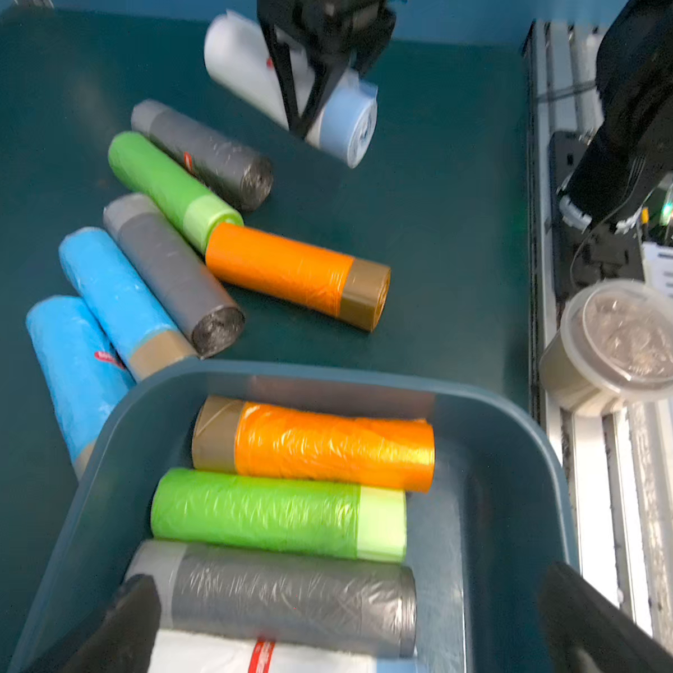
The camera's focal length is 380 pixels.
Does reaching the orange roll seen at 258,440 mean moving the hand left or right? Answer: Left.
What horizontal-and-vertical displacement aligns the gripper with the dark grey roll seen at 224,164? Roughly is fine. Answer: Move the gripper 4 in to the left and 3 in up.
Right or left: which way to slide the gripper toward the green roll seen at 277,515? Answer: Left for the green roll seen at 277,515.
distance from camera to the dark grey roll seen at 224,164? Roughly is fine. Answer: Maybe 13 in.
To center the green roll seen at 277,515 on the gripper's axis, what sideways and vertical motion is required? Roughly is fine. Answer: Aligning the claw with the green roll seen at 277,515 in the tool frame takes 1 in to the left and 3 in down.
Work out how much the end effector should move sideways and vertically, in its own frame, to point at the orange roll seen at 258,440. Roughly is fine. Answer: The alignment correction needed for the orange roll seen at 258,440 in the gripper's frame is 2 in to the left and 2 in down.
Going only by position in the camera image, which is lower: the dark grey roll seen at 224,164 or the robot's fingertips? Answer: The robot's fingertips are lower in the camera image.
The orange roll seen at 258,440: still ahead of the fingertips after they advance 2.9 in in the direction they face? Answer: Yep.
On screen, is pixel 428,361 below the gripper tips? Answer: Nope.
